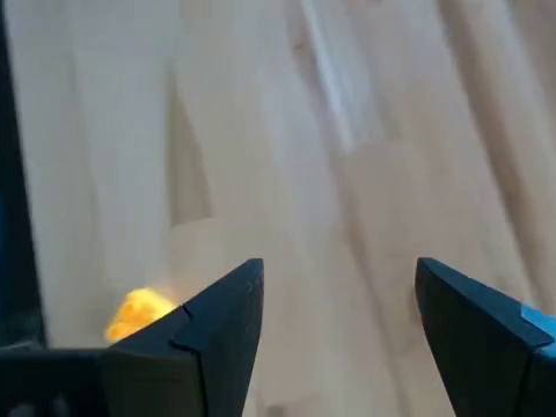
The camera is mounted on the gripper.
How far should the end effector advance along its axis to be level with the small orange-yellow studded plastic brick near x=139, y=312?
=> That'd be 9.5 cm.
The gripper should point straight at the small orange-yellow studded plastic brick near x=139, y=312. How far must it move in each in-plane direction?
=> 11.4 cm left and 8.2 cm down should do it.
